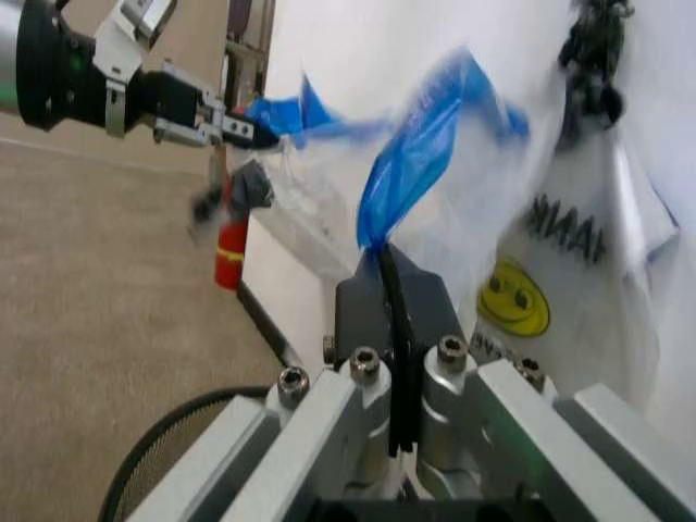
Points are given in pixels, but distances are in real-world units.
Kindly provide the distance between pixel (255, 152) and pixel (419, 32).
roughly 384mm
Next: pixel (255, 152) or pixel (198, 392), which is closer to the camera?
pixel (255, 152)
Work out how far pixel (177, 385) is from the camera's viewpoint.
roughly 747mm
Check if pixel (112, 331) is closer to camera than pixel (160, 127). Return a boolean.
false
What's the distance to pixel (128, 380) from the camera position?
roughly 719mm
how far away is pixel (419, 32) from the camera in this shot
roughly 578mm
